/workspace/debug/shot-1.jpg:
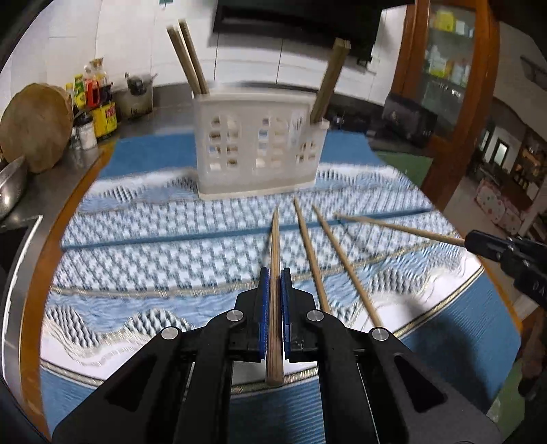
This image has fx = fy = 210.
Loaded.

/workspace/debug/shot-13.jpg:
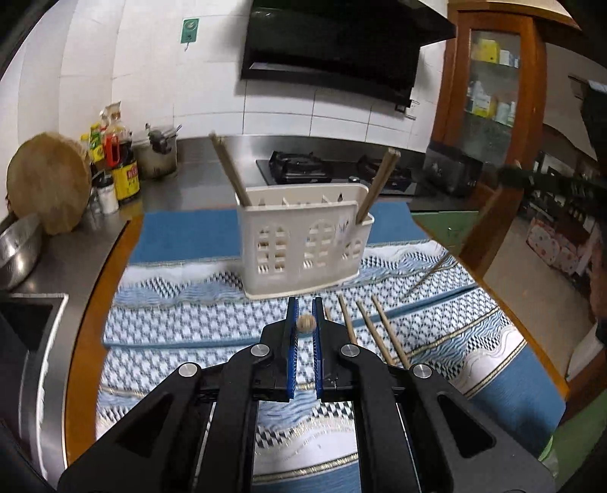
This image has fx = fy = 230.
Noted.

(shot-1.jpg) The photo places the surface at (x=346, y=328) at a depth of 7.3 cm.
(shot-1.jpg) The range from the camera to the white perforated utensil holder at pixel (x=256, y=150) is 26.5 cm.
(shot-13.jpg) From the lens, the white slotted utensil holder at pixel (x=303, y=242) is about 29.8 cm away.
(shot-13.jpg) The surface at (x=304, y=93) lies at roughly 94.0 cm from the camera.
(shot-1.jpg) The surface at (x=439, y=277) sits 23.0 cm from the camera.
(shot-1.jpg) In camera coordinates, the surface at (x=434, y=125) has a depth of 84.9 cm.
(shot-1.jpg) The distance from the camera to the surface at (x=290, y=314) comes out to 8.4 cm.
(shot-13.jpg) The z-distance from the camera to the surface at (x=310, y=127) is 105.2 cm.
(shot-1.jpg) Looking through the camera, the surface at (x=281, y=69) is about 91.0 cm away.
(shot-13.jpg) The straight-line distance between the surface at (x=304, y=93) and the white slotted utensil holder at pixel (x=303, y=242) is 96.2 cm.
